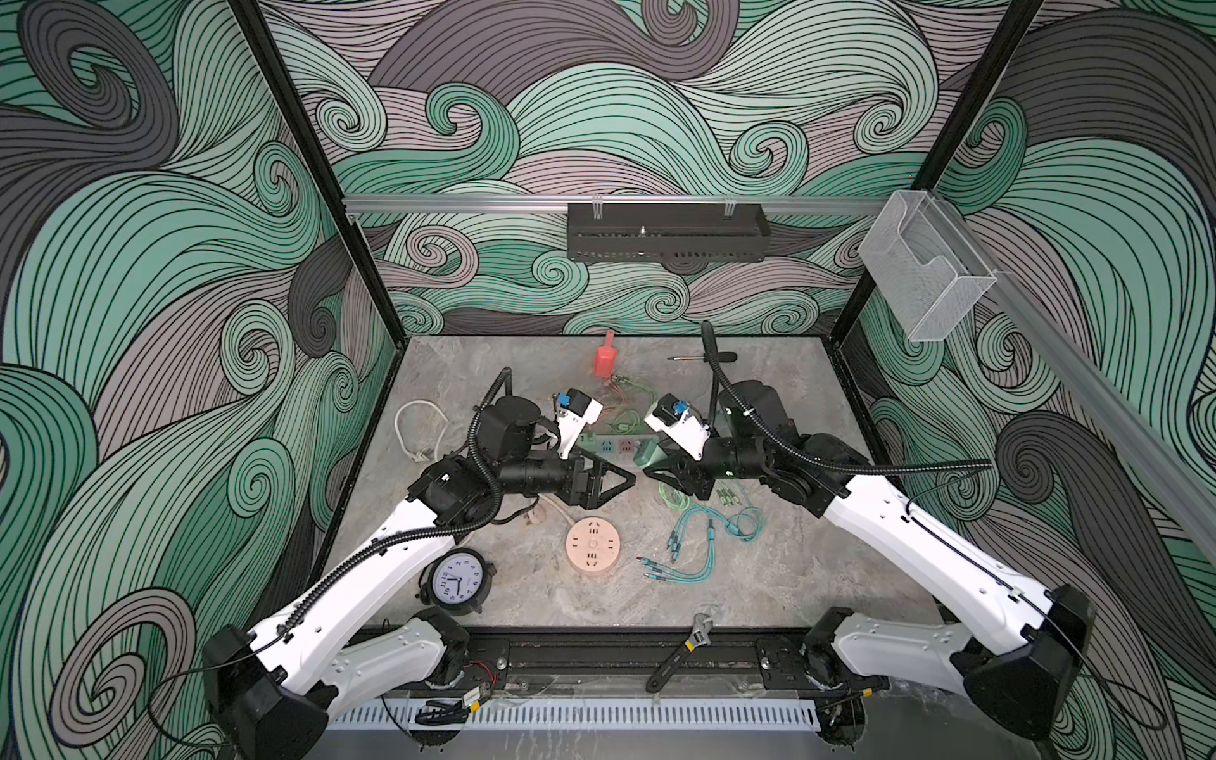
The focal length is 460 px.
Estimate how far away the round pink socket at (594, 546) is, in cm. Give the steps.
Edge pixels: (573, 567), (614, 526)
Actual size ~ 10.4 cm
Apparent size = sqrt((614 - 573)**2 + (567 - 526)**2) = 58 px
Distance = focal length * actual size / apparent size = 460 * 10.4 / 58 = 82.5 cm
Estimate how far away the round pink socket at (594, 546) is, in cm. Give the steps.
Edge pixels: (573, 526), (614, 567)
Actual size ~ 10.6 cm
Apparent size = sqrt((614 - 573)**2 + (567 - 526)**2) = 58 px
Distance = focal length * actual size / apparent size = 460 * 10.6 / 58 = 84.1 cm
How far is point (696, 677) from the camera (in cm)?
74.1
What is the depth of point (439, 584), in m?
0.810
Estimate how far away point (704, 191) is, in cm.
96.9
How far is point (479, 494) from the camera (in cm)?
51.0
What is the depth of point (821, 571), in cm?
85.1
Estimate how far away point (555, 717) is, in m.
0.708
